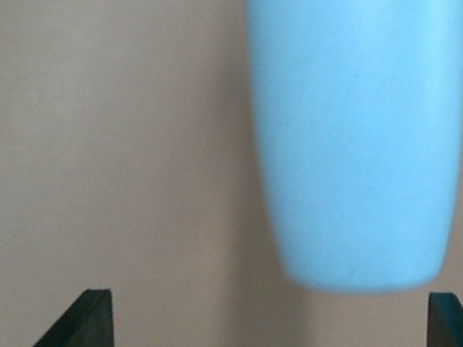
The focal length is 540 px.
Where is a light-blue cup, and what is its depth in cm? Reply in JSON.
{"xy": [354, 7], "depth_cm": 17.0}
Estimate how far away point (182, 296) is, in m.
0.498
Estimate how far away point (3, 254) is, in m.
0.458
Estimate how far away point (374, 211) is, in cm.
17.5
